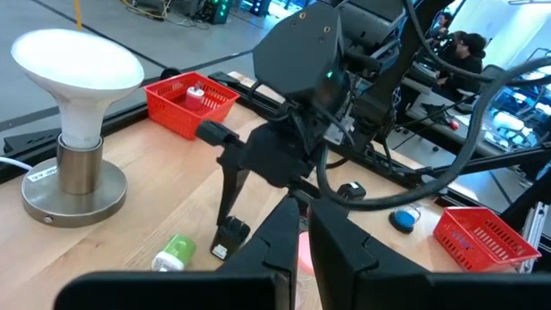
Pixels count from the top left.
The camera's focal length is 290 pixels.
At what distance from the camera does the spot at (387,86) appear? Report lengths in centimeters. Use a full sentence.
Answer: The z-distance from the camera to the spot at (387,86) is 56.3 centimeters.
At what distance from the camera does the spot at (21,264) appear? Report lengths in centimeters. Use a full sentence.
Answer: The z-distance from the camera to the spot at (21,264) is 25.0 centimeters.
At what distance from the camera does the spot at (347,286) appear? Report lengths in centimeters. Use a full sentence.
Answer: The z-distance from the camera to the spot at (347,286) is 6.5 centimeters.
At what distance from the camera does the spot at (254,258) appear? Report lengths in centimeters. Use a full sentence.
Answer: The z-distance from the camera to the spot at (254,258) is 6.3 centimeters.
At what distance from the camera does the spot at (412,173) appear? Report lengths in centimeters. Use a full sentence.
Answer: The z-distance from the camera to the spot at (412,173) is 62.7 centimeters.
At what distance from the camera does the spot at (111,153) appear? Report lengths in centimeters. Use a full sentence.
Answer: The z-distance from the camera to the spot at (111,153) is 40.0 centimeters.
